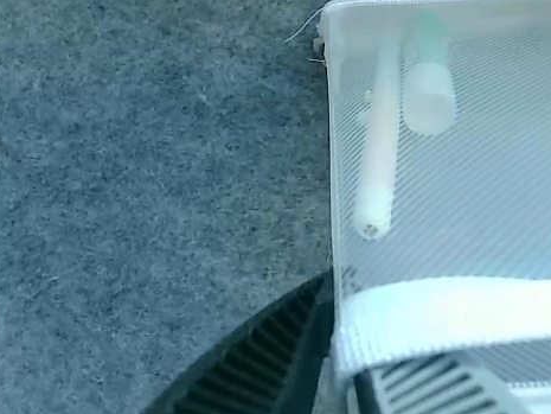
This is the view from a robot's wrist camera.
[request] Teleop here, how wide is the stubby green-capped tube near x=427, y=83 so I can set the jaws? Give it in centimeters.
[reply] 2.2cm, roughly.
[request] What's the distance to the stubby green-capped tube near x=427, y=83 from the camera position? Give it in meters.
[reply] Close to 0.273m.
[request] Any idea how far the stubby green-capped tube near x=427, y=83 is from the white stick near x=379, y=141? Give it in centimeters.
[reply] roughly 4.5cm
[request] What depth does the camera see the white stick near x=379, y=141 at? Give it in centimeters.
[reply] Approximately 25.4cm.
